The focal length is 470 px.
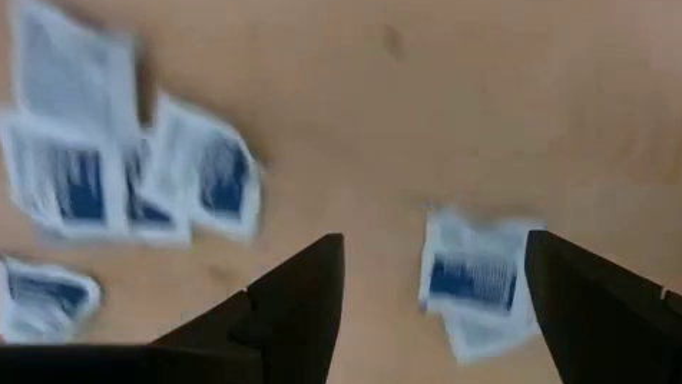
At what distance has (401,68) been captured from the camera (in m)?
0.16

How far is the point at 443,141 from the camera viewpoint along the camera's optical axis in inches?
6.88

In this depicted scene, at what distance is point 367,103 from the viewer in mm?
172

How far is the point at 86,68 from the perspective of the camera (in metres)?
0.18

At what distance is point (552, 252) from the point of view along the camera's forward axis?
87 millimetres

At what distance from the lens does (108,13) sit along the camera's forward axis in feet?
0.55

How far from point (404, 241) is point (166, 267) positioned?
108mm

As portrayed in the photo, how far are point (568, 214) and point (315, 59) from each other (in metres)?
0.12

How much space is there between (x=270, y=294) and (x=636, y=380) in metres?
0.06

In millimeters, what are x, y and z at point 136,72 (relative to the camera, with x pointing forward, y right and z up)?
(178, -75, 45)

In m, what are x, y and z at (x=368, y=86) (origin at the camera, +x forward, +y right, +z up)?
(0.169, 0.011, 0.039)

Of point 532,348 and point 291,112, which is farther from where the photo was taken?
point 532,348

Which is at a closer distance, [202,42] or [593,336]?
[593,336]

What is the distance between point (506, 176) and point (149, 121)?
140 millimetres

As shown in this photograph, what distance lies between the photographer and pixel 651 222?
0.18 meters

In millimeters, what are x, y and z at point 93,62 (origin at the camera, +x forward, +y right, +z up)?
(175, -89, 47)

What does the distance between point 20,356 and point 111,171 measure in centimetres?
16.9

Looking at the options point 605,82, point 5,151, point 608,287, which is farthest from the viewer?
point 5,151

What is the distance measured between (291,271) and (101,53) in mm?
134

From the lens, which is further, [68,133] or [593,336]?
[68,133]

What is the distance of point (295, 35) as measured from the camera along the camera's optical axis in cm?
16.3

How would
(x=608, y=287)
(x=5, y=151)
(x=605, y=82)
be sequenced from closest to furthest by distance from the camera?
(x=608, y=287)
(x=605, y=82)
(x=5, y=151)

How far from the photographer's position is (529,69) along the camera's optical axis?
0.519 feet
